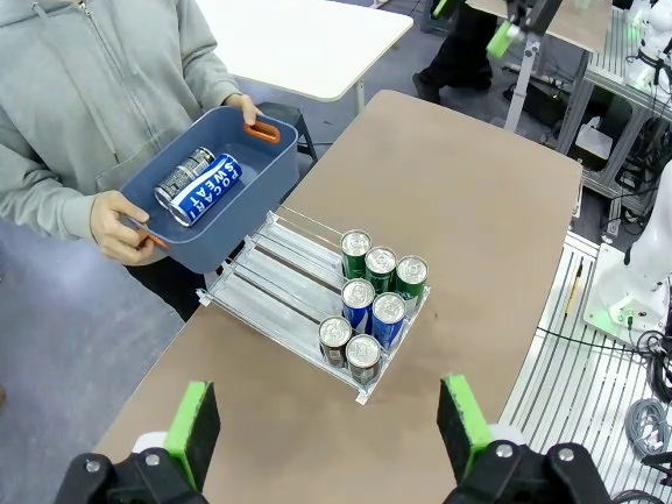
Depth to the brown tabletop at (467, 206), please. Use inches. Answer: around 35.1 inches
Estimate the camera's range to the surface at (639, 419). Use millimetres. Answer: around 708 millimetres
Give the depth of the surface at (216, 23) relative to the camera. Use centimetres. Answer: around 146.3 centimetres
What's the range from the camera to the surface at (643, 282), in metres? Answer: around 0.743 metres
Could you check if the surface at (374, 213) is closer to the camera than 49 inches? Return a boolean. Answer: true
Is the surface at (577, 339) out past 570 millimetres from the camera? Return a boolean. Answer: true
